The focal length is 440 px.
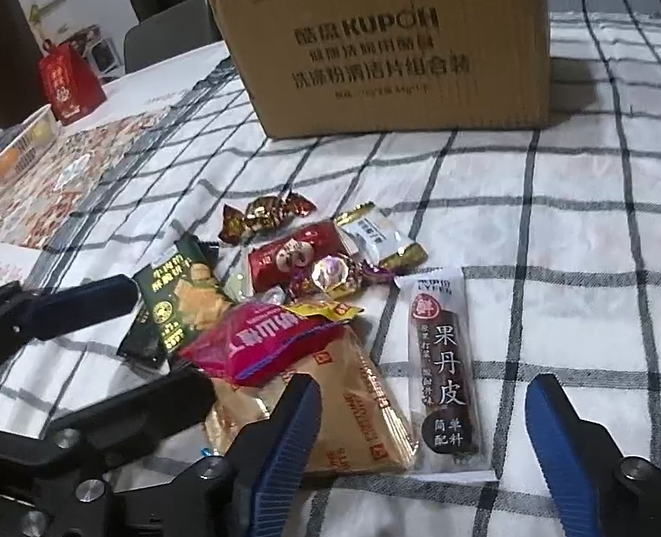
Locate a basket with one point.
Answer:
[20,143]

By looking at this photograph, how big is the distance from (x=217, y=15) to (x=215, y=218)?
0.15 m

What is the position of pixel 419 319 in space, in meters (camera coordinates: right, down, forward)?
(0.037, 0.021, 0.179)

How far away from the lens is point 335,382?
0.538ft

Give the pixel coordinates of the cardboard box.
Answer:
[395,34]

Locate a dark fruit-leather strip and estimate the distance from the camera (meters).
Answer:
[443,364], 0.163 meters

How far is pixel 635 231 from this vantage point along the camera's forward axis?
0.18 meters

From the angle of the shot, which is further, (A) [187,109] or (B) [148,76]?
(B) [148,76]

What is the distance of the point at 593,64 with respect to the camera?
30.6 cm

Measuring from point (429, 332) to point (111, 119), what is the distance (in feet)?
2.52

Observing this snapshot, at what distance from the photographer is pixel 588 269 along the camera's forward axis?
18.2cm

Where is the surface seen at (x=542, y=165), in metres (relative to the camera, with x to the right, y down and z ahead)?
(0.127, -0.064, 0.241)

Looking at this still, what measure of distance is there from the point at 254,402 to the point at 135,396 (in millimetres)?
53

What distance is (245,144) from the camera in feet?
1.28

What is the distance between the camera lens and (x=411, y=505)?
5.70 inches

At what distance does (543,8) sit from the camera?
8.08 inches

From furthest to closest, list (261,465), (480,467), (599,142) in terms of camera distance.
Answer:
(599,142) → (480,467) → (261,465)

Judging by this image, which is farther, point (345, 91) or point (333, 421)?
point (345, 91)

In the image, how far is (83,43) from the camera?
182.1 centimetres

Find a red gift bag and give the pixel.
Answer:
(70,92)

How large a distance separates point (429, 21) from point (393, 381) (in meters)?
0.21
